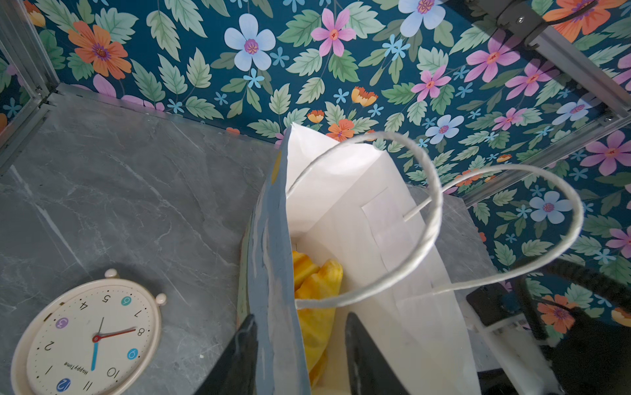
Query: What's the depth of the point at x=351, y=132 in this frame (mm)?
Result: Somewhere near 565 mm.
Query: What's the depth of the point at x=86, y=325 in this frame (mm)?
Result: Somewhere near 254 mm.
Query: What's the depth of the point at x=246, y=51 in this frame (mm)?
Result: Somewhere near 404 mm.
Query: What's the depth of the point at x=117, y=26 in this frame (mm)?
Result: Somewhere near 365 mm.
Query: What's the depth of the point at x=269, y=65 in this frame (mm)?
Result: Somewhere near 427 mm.
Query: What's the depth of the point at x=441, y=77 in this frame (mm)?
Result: Somewhere near 460 mm.
